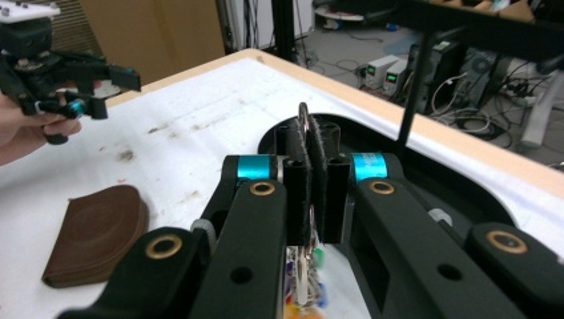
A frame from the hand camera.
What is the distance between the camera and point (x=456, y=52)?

about 1.41 m

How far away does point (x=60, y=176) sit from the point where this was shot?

about 0.40 m

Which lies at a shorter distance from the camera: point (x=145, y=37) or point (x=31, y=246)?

point (x=31, y=246)

